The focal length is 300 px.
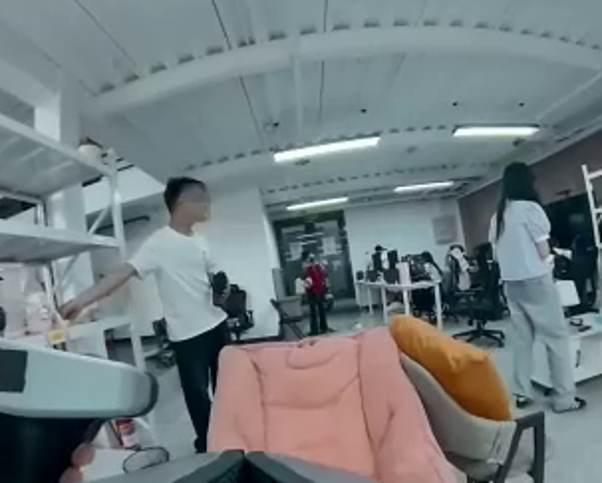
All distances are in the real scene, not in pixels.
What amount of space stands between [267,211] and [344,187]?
4.835 feet

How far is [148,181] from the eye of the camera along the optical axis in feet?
13.600

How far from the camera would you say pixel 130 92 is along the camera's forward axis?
2.174 m

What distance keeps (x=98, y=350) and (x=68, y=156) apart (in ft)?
3.862

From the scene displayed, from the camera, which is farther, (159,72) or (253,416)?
(159,72)

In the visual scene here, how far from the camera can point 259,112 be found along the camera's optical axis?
3.234 metres

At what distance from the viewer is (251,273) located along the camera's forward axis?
5170 mm

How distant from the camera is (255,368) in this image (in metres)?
0.976

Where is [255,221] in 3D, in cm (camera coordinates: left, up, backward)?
(78.9, 35.8, -527.3)

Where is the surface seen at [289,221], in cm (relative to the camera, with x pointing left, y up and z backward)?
(21.4, 36.9, -562.0)

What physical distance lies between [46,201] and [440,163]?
19.301 ft

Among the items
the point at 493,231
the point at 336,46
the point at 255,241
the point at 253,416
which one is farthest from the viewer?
the point at 255,241

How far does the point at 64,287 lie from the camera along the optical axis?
149.2cm

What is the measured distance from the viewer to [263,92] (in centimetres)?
288.5

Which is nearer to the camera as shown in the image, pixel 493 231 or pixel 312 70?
pixel 493 231

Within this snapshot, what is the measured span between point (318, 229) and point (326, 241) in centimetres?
26.1

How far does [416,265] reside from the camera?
4474 mm

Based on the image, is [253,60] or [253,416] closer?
[253,416]

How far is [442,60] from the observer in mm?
2765

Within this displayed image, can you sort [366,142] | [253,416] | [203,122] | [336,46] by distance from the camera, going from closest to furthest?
[253,416] < [336,46] < [203,122] < [366,142]

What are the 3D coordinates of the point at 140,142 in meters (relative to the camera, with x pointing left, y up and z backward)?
(1.714, 1.159, -3.015)

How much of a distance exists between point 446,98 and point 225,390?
395.1 centimetres

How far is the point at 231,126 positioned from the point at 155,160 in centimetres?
100.1
